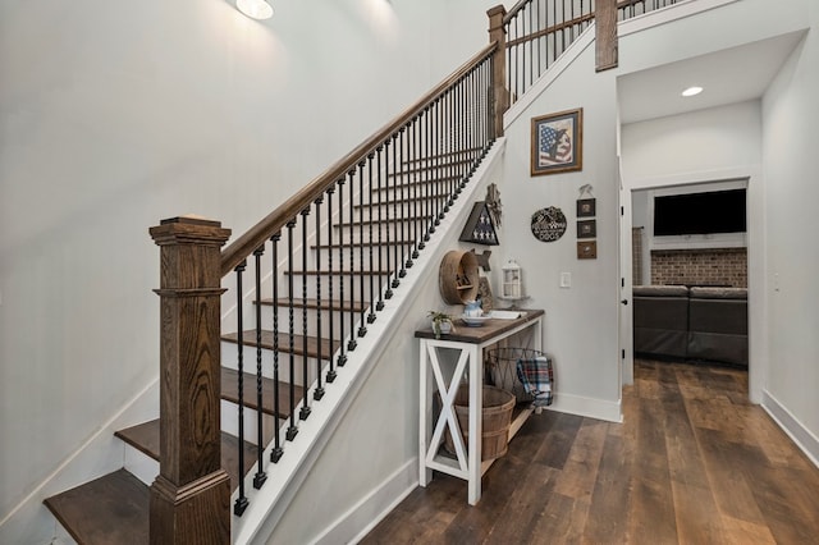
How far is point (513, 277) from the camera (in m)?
3.165
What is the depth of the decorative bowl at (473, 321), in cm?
226.2
